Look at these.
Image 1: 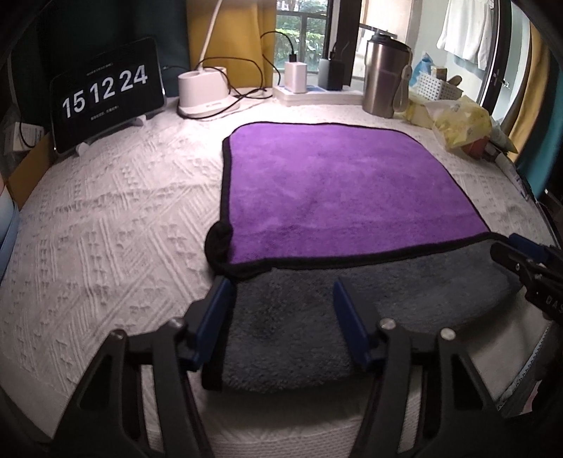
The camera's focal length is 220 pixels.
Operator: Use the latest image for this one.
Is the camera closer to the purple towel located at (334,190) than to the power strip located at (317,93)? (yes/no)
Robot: yes
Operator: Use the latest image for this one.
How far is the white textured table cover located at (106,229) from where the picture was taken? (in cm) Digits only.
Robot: 15.3
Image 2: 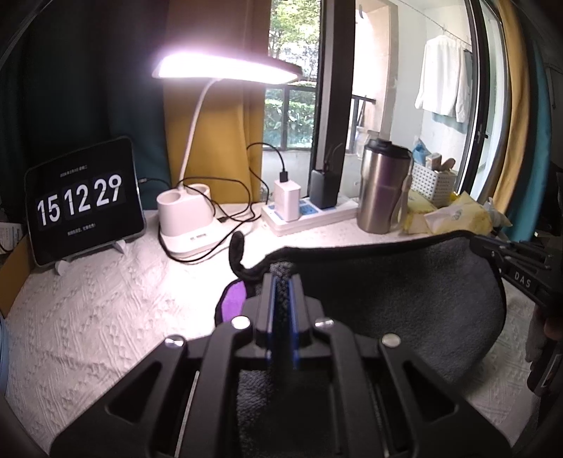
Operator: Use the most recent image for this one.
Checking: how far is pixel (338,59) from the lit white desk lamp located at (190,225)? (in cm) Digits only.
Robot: 48.4
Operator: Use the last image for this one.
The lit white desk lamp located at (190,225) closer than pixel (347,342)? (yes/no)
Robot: no
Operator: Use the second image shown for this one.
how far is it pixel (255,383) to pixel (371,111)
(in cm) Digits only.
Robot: 248.7
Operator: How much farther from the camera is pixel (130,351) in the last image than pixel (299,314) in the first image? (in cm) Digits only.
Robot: 4.5
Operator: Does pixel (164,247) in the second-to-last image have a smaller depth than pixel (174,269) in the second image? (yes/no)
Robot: yes
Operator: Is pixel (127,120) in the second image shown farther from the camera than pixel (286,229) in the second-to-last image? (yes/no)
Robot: yes
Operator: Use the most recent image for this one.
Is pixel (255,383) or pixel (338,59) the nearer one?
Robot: pixel (255,383)
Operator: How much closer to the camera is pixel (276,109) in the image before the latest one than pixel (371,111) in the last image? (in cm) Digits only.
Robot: 160.5
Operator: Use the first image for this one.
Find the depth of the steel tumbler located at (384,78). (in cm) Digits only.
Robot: 28.5
